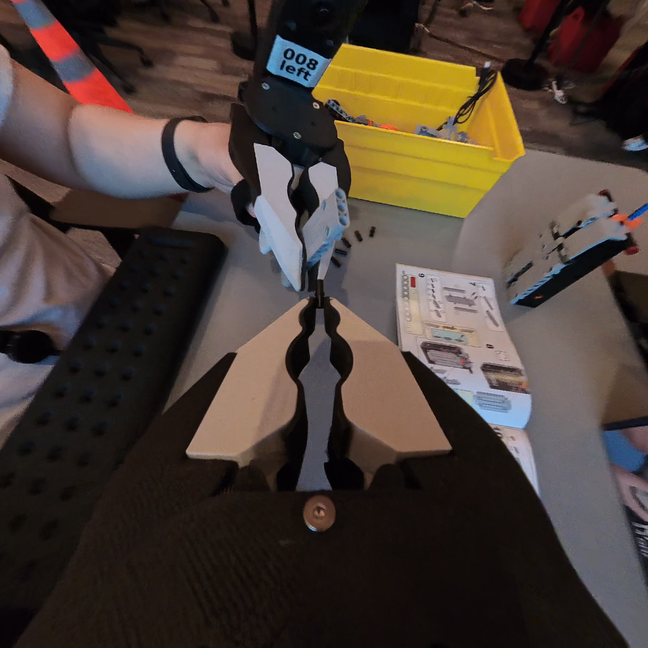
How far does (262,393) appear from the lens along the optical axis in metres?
0.080

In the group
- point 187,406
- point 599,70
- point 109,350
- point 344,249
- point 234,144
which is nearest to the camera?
point 187,406

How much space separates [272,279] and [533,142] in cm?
250.0

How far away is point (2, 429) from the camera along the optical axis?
0.250 meters

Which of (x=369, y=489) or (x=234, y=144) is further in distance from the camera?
(x=234, y=144)

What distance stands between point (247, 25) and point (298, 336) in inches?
139.83

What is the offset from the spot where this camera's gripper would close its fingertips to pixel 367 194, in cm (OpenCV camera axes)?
(6.4, -17.2, 23.5)

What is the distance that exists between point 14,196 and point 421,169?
0.438 m

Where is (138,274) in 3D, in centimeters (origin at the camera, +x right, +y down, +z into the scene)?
(-19.3, -5.2, 28.3)

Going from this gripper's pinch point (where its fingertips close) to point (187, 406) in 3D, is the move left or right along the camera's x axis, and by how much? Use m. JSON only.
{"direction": "left", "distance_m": 0.037}

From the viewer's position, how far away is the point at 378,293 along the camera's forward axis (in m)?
0.325

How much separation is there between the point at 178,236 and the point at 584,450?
1.557 feet

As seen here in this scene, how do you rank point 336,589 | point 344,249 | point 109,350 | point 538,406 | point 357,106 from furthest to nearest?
1. point 357,106
2. point 344,249
3. point 538,406
4. point 109,350
5. point 336,589

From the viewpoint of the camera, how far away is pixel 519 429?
0.261 m

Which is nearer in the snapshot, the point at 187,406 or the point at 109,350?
the point at 187,406

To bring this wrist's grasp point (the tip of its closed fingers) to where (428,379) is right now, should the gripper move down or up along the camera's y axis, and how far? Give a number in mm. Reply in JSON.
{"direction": "down", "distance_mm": 30}

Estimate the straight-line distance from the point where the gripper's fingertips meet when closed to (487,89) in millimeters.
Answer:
484

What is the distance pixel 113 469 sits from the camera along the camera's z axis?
0.204 metres

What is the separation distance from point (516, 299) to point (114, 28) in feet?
11.517

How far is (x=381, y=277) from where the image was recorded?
33.7 centimetres

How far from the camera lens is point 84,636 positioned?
0.038 m

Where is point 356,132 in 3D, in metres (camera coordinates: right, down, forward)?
(0.037, -0.219, 0.310)

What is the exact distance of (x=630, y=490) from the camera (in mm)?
237

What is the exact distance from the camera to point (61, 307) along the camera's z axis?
0.940ft

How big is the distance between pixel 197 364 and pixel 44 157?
31.0 cm

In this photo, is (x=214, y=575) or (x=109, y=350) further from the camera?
(x=109, y=350)

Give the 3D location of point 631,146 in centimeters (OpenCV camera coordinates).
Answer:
(212.7, -122.8, 187.9)
